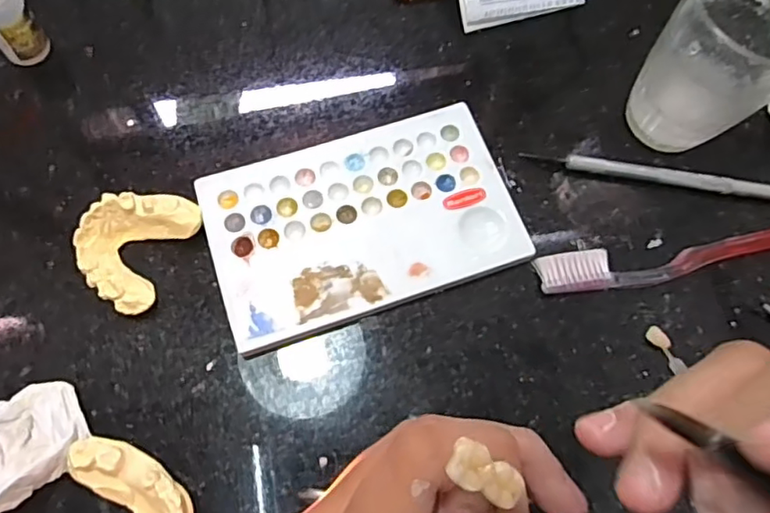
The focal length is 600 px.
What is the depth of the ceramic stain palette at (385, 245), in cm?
31.1
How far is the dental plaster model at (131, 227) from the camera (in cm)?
29.8
